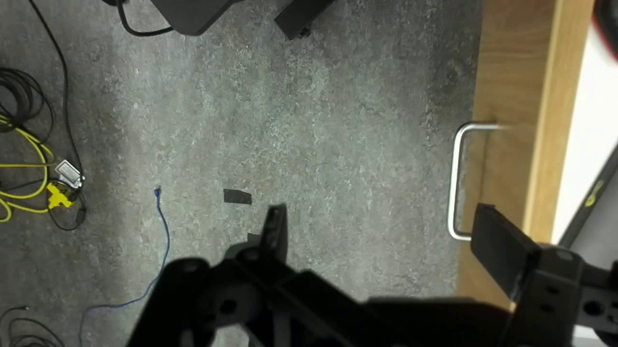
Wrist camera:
> How far apart are the grey floor at (338,145) and the spot at (481,227) in real space, point to point?
36.8 inches
> which is deeper the spot at (137,318) or the grey floor at (338,145)
the spot at (137,318)
> dist the spot at (105,177) to the spot at (148,79)?
15.9 inches
